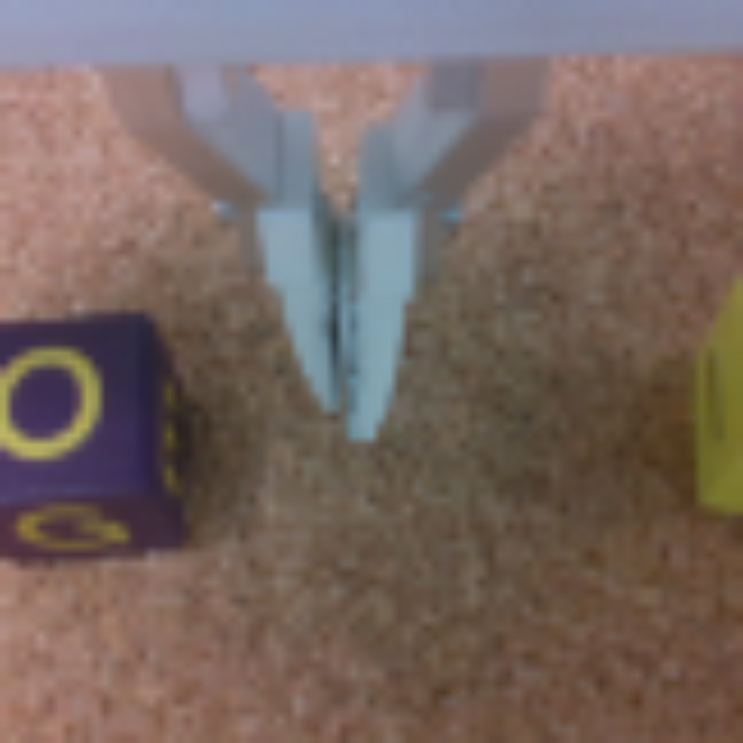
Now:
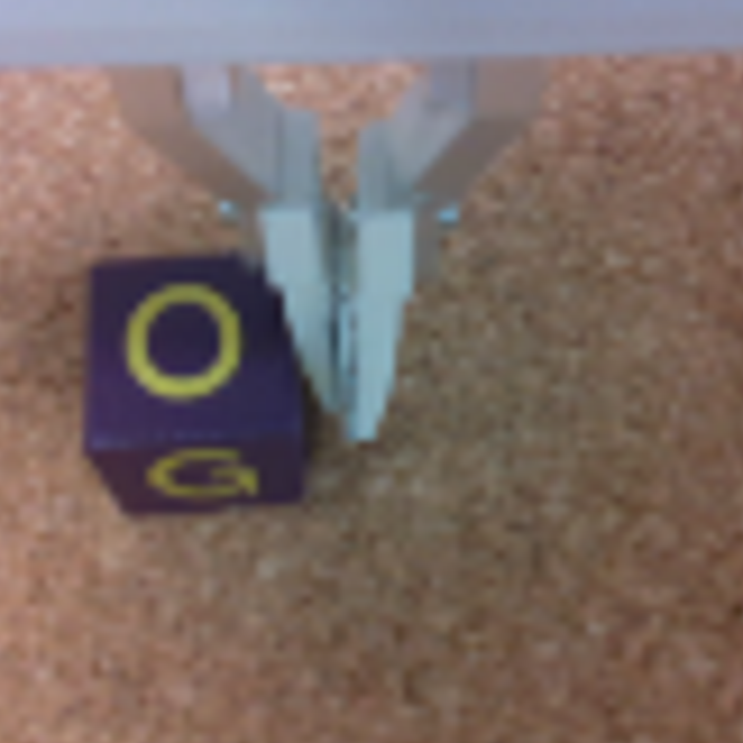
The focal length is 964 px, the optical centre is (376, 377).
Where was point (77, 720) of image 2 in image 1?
out of view
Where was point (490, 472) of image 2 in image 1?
[233, 541]
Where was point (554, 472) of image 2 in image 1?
[296, 543]
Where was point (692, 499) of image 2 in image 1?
[425, 574]
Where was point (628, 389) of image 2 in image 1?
[382, 461]
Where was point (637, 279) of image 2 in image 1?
[409, 350]
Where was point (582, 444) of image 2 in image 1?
[328, 516]
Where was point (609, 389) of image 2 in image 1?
[364, 461]
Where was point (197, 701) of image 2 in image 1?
out of view
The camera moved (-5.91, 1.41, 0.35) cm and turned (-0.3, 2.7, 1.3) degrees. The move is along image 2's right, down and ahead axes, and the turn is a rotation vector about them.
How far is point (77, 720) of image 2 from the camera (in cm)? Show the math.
Same point in image 1: out of view, so can't triangulate
Depth by eye ≈ 16.6 cm
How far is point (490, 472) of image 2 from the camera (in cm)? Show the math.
Same point in image 1: (233, 541)
Lens distortion: small
Corrected for the turn = (233, 541) rotated by (0.3, -2.7, -1.3) degrees = (190, 541)
Parallax in x = 190 - 490 = -300 px
Pixels from centre = 190 - 376 = -186 px
Depth = (focal length * move right - pixels from centre * move ahead) / parallax = (964 * (-5.91) - (-186) * 0.35) / (-300) = (-5697.24 - (-65.1)) / (-300) = -5632.14 / (-300) = 18.8 cm
